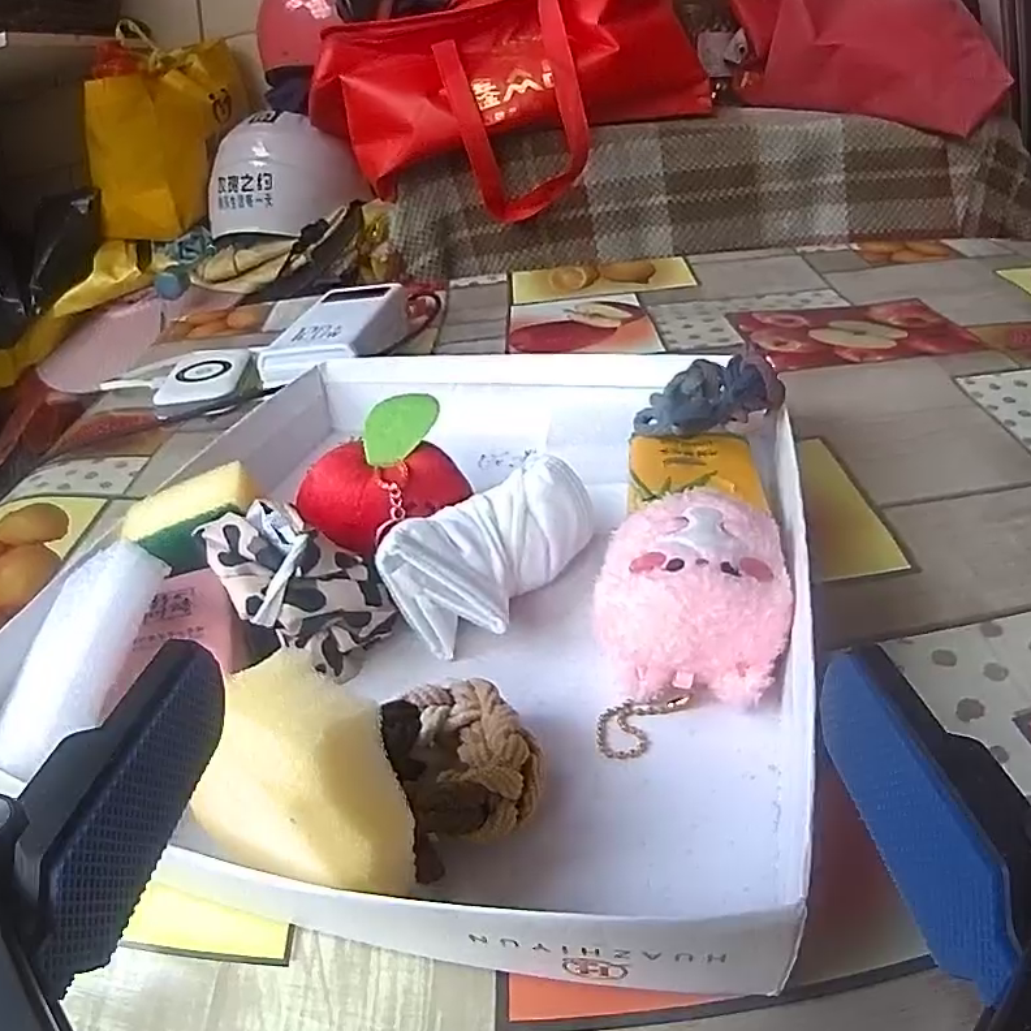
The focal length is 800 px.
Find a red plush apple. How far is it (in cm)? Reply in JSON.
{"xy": [384, 478], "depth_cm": 28.6}
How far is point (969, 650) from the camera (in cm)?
23.4
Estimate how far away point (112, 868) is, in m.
0.071
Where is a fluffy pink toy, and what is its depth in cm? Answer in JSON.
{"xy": [695, 595], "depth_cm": 22.1}
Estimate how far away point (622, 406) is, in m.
0.380
